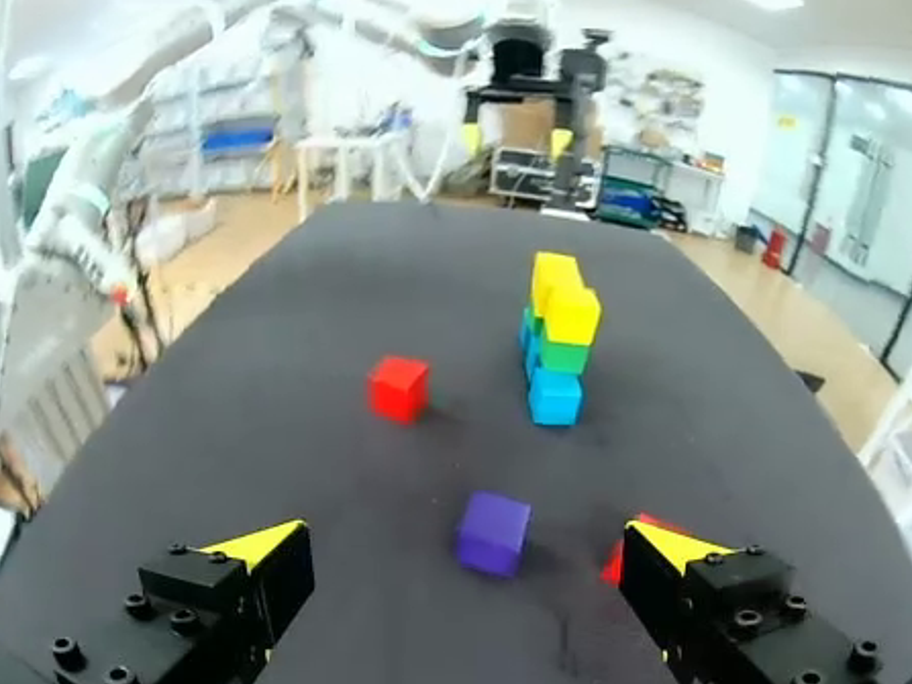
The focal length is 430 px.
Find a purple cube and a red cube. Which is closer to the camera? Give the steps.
Purple cube: pixel (494, 529), depth ≈ 19.5 cm
Red cube: pixel (398, 380), depth ≈ 28.0 cm
Depths: 19.5 < 28.0
Answer: purple cube
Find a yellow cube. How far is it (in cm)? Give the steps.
Position in the image: (576, 305)
Endpoints: (573, 286), (573, 344)
Apparent span = 344 - 286 = 58 px
Real span ≈ 3.8 cm
Distance = focal length × real span / apparent span = 430 × 3.8 / 58 = 28.2 cm
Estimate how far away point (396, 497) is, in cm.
23.8
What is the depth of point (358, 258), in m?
0.524
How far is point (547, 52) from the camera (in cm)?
38.7
